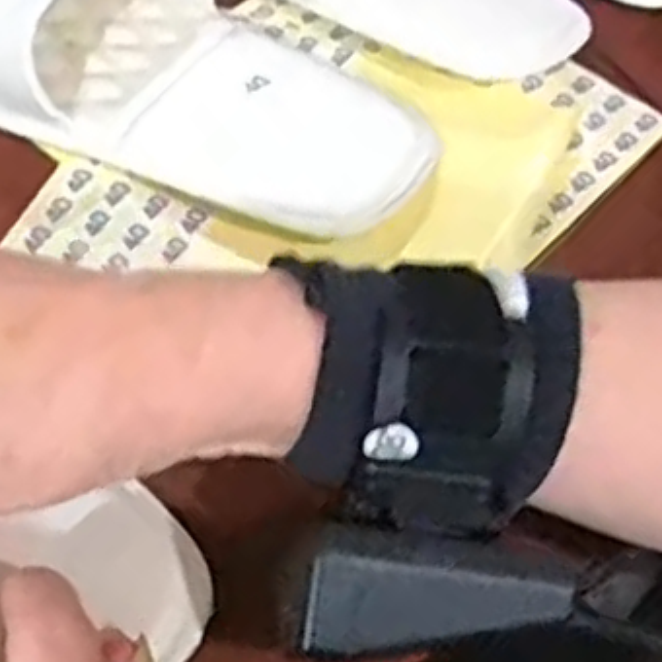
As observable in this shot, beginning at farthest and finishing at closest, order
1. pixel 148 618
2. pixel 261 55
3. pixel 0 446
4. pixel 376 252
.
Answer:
pixel 261 55, pixel 376 252, pixel 148 618, pixel 0 446

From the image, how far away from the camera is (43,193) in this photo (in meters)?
0.386

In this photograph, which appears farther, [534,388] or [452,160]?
[452,160]

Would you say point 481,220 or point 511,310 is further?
point 481,220

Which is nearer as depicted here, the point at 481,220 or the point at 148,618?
the point at 148,618

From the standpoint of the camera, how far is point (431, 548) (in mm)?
271

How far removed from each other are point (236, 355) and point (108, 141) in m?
0.163

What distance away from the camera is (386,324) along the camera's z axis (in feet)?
0.853

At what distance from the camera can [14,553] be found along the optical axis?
0.294m

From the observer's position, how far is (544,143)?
415mm

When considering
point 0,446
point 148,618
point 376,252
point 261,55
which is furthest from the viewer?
point 261,55

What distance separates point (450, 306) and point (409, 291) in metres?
0.010

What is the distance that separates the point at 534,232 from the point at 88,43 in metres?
0.173

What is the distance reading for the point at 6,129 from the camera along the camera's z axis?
1.310 ft

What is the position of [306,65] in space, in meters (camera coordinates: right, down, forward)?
(-0.009, -0.095, 0.416)

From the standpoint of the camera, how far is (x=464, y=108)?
16.33 inches

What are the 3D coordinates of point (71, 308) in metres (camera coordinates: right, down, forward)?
(-0.058, -0.005, 0.257)

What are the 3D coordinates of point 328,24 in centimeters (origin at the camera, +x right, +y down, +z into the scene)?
(-0.1, -11.6, 44.0)

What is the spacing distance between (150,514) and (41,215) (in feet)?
0.410

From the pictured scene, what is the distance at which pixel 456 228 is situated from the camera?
38.5 cm

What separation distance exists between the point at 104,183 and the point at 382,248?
0.096 metres

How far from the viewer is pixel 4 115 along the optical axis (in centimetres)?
39.7

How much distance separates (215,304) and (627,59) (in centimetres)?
25.9
